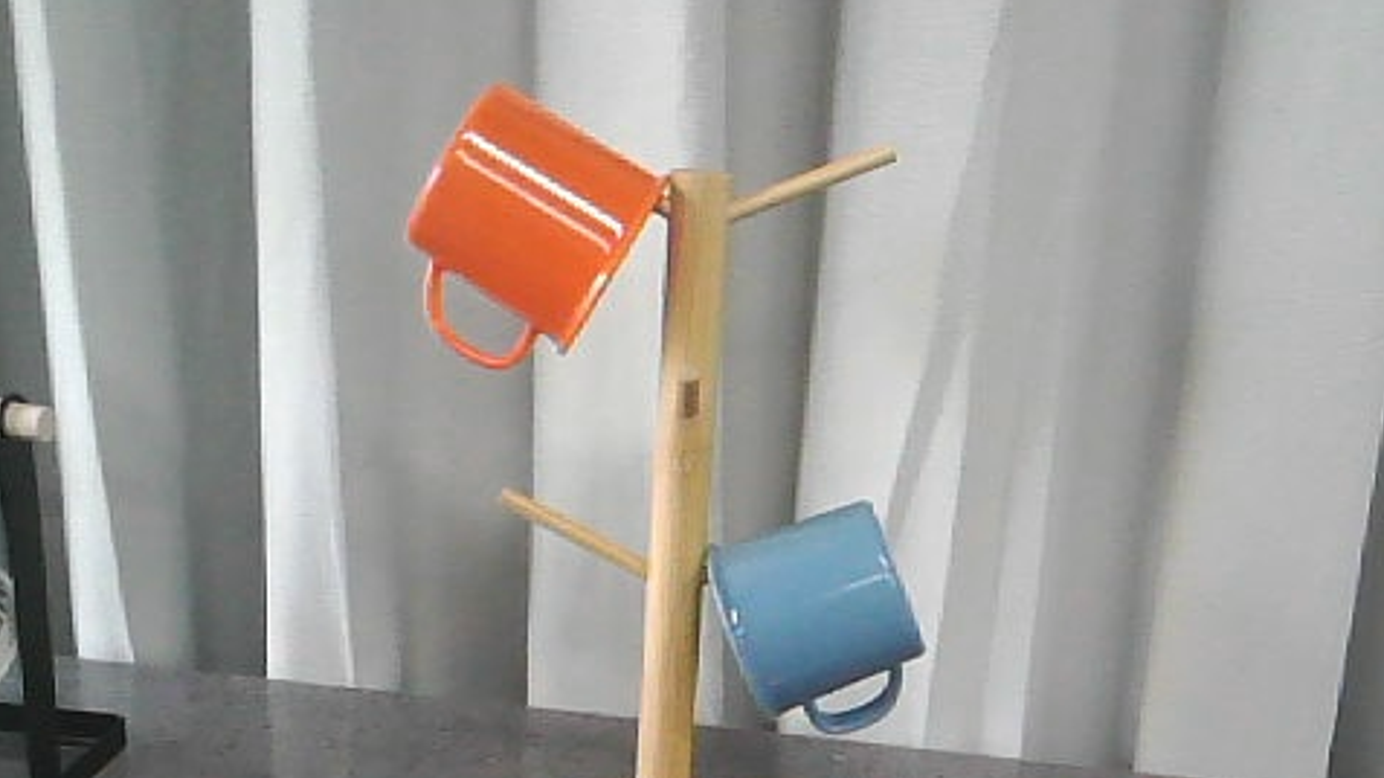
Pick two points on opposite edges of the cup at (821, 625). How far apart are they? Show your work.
Real size: about 6.8 cm
Opposite edges: (736, 654), (907, 597)
Size in the image = sqrt((907 - 736)^2 + (654 - 597)^2) = 180 px
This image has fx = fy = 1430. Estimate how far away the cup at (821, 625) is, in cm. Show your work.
Distance = focal length * real size / size in the image = 1430 * 6.8 / 180 = 54.0 cm
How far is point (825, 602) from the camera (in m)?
0.53
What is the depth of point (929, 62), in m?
0.61
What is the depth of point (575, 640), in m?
0.73
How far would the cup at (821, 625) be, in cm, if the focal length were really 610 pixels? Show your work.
Distance = focal length * real size / size in the image = 610 * 6.8 / 180 = 23.0 cm
